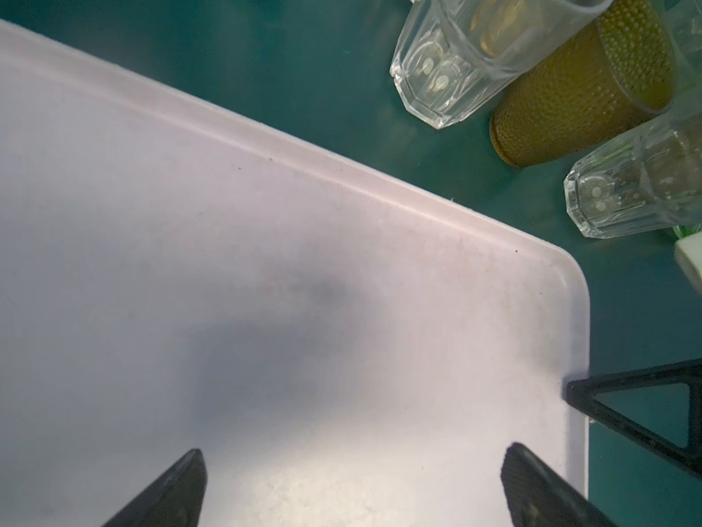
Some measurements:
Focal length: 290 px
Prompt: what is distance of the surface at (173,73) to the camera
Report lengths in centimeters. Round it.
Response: It's about 15 centimeters away.

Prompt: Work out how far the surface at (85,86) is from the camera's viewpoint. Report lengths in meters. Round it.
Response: I'd estimate 0.14 meters.

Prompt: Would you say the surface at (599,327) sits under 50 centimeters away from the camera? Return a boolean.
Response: true

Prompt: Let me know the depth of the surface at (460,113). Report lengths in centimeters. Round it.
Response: Around 19 centimeters.

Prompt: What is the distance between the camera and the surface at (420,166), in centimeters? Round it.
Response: Roughly 20 centimeters from the viewpoint.

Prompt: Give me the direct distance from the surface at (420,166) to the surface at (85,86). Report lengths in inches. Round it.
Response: They're about 7 inches apart.

